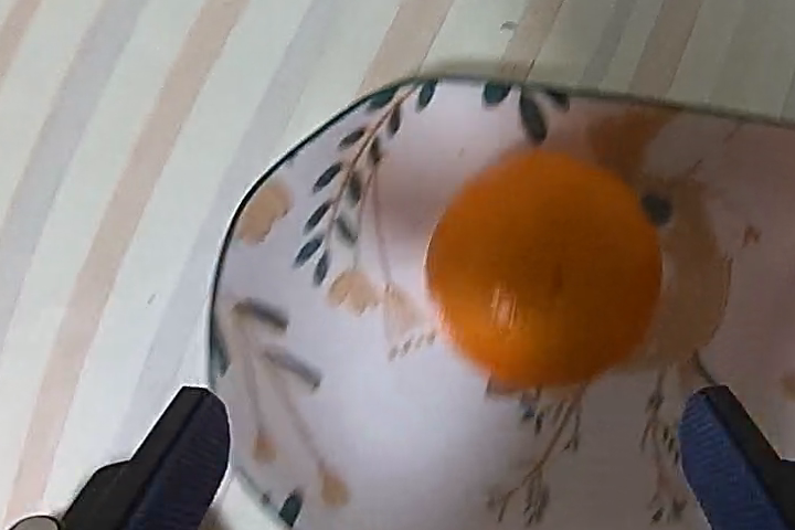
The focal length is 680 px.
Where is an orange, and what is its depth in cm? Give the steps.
Position in the image: (541, 253)
Endpoints: (491, 167), (598, 374)
Apparent size = √((598 - 491)² + (374 - 167)²) = 233 px
Actual size ≈ 6.1 cm
Distance = focal length · actual size / apparent size = 680 · 6.1 / 233 = 17.8 cm
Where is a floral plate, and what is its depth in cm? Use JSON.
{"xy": [419, 473], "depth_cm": 20.8}
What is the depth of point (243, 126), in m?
0.218
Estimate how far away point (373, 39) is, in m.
0.223
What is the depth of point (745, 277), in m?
0.219
